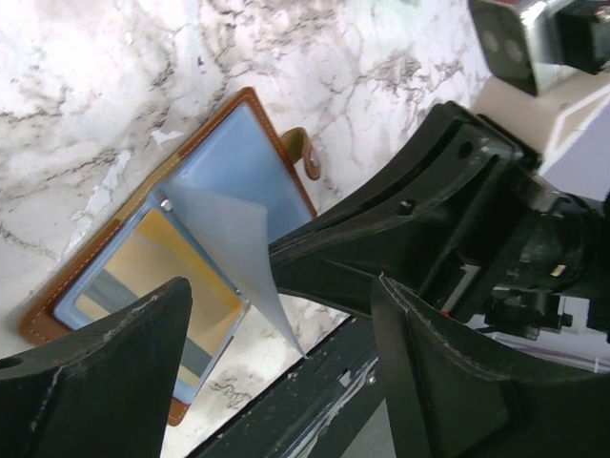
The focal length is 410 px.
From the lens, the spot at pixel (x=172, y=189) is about 7.9 in away.
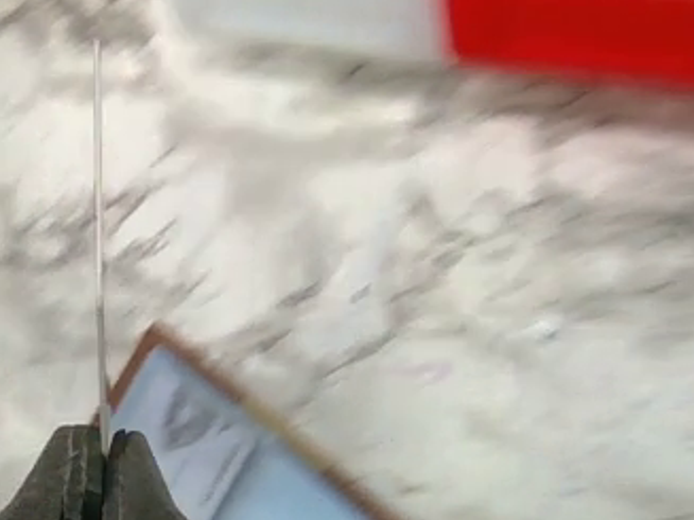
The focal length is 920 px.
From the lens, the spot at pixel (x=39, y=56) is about 18.0 in away.
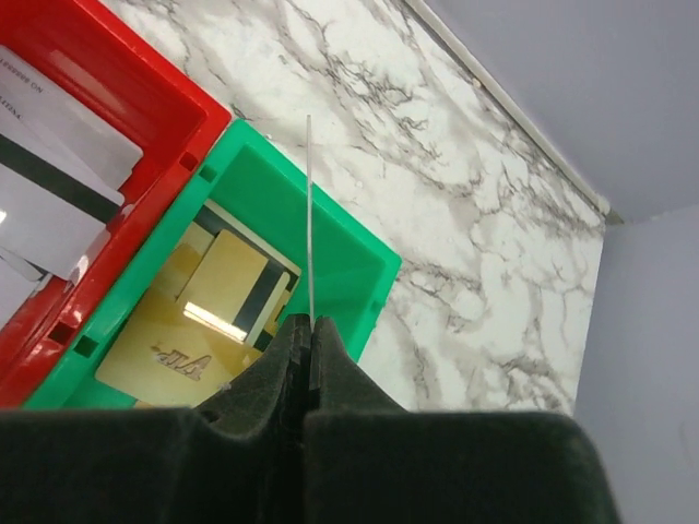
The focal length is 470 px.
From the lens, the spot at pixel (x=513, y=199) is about 18.9 in away.
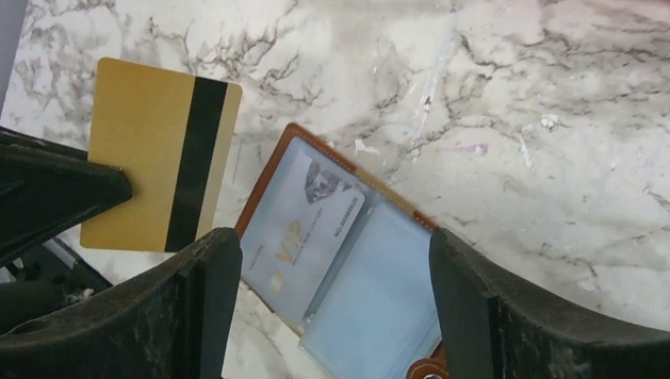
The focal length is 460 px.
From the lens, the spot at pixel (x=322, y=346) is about 9.9 in away.
